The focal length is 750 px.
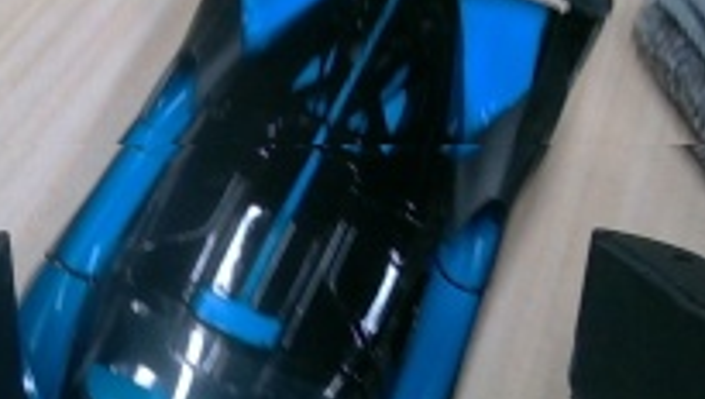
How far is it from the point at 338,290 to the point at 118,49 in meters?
0.087

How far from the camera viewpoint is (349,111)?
11.1 cm

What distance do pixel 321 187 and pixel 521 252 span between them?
0.061 m

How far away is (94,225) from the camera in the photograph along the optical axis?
0.105 meters

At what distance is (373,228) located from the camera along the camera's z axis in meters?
0.104

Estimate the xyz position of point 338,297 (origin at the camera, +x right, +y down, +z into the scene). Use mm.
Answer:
(-2, 13, 99)

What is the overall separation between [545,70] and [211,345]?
0.068 metres

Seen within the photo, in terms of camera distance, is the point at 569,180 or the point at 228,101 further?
the point at 569,180

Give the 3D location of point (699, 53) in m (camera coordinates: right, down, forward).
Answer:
(0.070, -0.030, 0.169)

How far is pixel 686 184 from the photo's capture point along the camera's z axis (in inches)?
6.52

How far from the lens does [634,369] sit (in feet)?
0.289

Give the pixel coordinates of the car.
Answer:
(276, 294)

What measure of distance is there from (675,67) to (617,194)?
3.2cm

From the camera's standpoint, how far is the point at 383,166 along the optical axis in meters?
0.108

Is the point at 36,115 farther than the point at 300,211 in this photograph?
Yes

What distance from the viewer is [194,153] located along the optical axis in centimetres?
10.6

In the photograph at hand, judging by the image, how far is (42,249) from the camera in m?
0.131

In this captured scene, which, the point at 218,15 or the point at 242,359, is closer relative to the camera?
the point at 242,359
